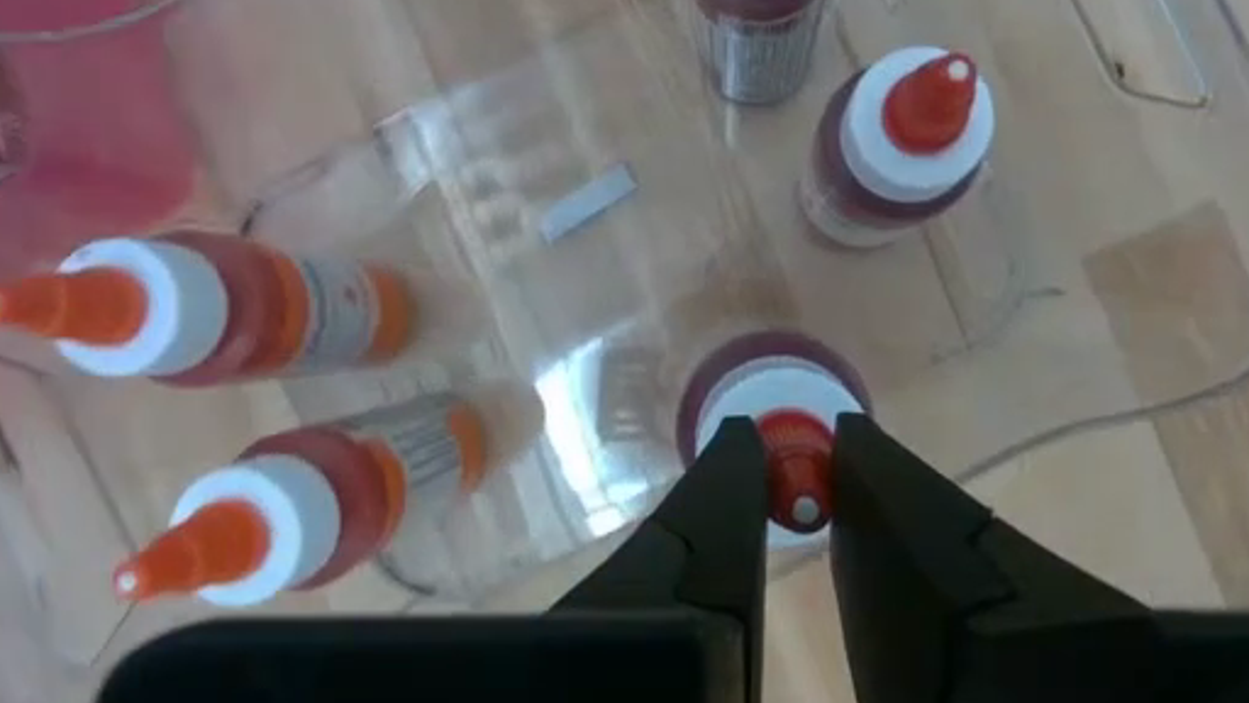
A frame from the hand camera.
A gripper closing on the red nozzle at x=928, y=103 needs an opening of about 0.017 m.
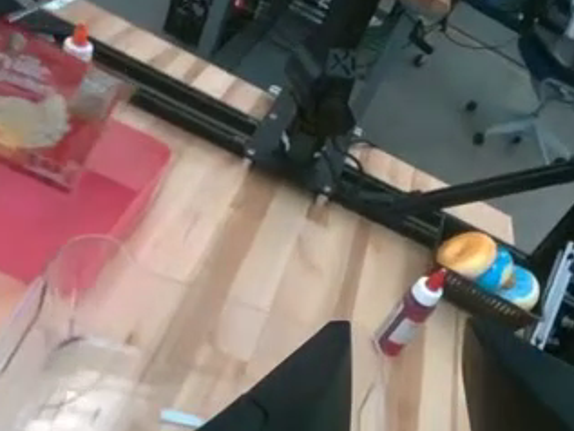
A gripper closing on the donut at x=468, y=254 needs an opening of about 0.062 m.
